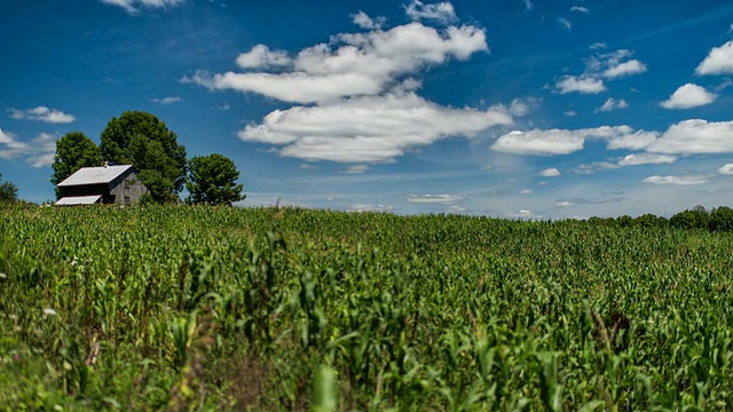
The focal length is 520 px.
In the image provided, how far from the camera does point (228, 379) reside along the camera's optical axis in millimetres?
3748

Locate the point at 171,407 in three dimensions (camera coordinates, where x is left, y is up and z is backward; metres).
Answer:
(1.23, -1.27, -3.24)

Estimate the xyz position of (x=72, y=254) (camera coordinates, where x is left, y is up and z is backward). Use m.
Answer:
(4.60, -0.76, -8.09)

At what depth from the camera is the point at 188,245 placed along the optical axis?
925 cm

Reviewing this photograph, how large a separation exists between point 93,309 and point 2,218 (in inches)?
475

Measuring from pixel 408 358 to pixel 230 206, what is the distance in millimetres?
20572

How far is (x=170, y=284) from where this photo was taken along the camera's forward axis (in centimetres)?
669

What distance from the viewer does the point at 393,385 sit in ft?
12.1

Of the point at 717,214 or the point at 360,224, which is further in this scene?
the point at 717,214

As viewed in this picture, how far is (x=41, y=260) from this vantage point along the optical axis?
7.07 m

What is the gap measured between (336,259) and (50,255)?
14.2ft

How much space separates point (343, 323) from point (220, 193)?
2322 inches

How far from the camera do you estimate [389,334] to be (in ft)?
13.6

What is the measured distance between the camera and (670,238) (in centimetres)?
2245

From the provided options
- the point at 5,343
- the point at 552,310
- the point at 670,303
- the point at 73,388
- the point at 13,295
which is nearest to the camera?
the point at 73,388

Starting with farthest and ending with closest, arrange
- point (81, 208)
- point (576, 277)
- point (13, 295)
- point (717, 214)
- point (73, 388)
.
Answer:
point (717, 214) → point (81, 208) → point (576, 277) → point (13, 295) → point (73, 388)

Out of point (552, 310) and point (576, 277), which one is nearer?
point (552, 310)

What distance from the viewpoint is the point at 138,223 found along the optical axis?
16000 mm

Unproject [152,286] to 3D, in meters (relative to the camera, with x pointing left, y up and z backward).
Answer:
(2.60, -0.98, -6.29)

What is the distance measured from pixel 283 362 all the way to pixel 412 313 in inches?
68.7

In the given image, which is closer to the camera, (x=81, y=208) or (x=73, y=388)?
(x=73, y=388)

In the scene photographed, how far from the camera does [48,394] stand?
3.16 metres

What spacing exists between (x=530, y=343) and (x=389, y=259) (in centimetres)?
565
